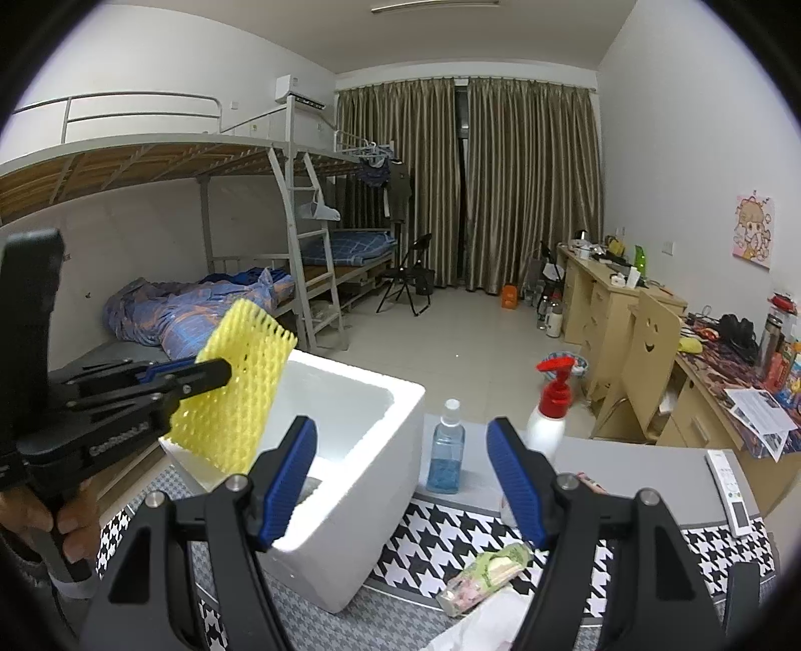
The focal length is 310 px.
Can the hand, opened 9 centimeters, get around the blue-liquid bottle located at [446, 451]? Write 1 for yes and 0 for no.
1

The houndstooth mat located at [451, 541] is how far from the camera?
Roughly 0.276 meters from the viewpoint.

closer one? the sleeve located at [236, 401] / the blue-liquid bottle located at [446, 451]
The sleeve sits closer.

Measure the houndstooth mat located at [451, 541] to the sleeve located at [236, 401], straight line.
Best guess: 0.258 meters.

